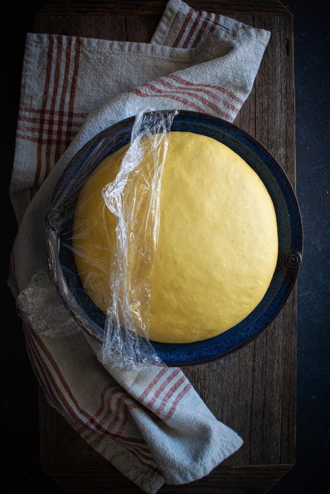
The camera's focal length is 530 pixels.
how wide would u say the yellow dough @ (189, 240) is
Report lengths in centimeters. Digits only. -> 21.6
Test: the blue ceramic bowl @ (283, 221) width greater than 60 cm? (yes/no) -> no
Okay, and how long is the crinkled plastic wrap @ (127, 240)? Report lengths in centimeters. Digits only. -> 26.6
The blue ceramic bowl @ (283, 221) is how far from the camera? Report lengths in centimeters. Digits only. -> 63.0
